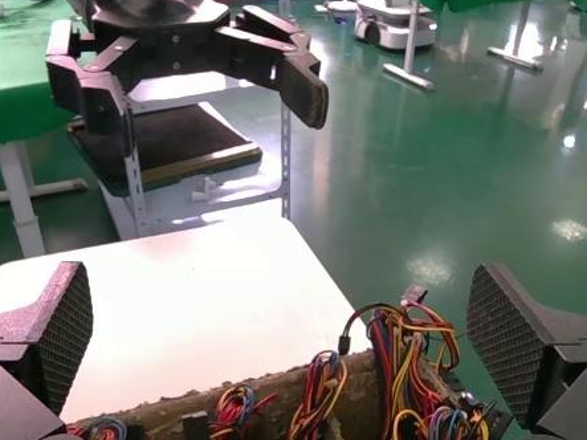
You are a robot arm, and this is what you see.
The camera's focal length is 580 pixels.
**Question:** Would you say the spot at 266,240 or the spot at 375,412 is farther from the camera?
**Answer:** The spot at 266,240.

**Question:** Check whether the distance from the camera to the cardboard carton near 272,416 exceeds 110 cm. Yes or no?
**Answer:** no

**Question:** Checking: how far is the spot at 223,240 from my camera right now? [centimeters]
**Answer:** 108.2 cm from the camera.

**Question:** The spot at 158,431 and the spot at 365,404: how much farther off is the second one? [centimeters]
**Answer:** Roughly 7.3 cm.

**Question:** I'd like to know the distance between the spot at 354,373 and the cardboard carton near 272,416. [centimeters]
**Answer:** Close to 7.6 cm.

**Question:** Tell me the distance from the viewpoint to the spot at 298,436. [centimeters]
**Answer:** Approximately 42.8 cm.

**Question:** How far off is the spot at 354,373 from whoever took this picture? [centimeters]
**Answer:** Around 46.9 cm.

**Question:** The spot at 158,431 from the spot at 375,412, distance? [centimeters]
**Answer:** Roughly 18.2 cm in a straight line.

